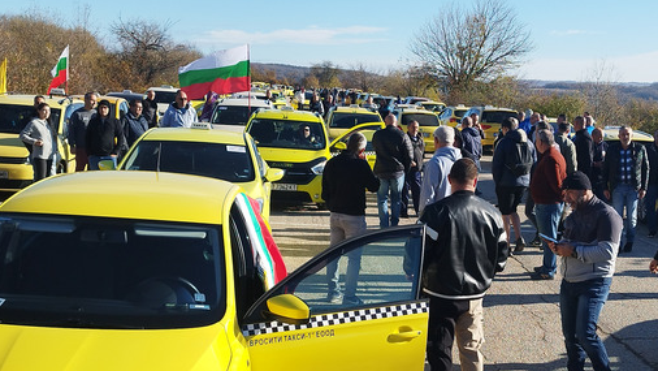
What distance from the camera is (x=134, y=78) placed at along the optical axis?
51374 mm

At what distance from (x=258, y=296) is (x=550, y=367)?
3101mm

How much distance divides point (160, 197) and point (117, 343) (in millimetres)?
1224

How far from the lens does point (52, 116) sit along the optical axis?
15872mm

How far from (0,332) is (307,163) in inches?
416

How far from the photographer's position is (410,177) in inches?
524

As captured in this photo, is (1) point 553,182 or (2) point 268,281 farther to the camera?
(1) point 553,182

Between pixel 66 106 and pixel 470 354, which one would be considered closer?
pixel 470 354

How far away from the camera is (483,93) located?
1843 inches

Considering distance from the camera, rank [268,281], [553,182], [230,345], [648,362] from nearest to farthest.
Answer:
[230,345], [268,281], [648,362], [553,182]

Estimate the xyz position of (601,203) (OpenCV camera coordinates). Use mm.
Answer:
(2075, 137, 6071)

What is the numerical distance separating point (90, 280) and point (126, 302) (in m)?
0.27

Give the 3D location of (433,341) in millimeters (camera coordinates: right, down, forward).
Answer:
(688, 1024, 5300)

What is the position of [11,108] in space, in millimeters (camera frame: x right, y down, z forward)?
(-5824, -1404, 15710)

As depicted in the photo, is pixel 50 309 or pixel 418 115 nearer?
pixel 50 309

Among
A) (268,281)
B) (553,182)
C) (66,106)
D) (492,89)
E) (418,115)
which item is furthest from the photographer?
(492,89)

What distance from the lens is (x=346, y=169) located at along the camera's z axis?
837 centimetres

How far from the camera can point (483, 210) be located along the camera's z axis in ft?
17.7

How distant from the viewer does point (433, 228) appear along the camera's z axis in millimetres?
5147

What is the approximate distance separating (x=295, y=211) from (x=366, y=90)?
5586cm

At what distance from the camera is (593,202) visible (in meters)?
6.14

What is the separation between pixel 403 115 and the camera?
25200 mm

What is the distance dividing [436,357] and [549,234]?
5.23 meters
